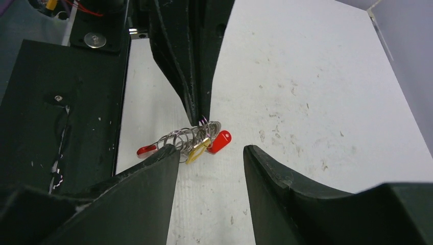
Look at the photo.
Am I to the right of the yellow key at [197, 150], meaning I should slide left? Reply YES or NO.
YES.

Depth of the yellow key at [197, 150] from the viewer in mm?
205 millimeters.

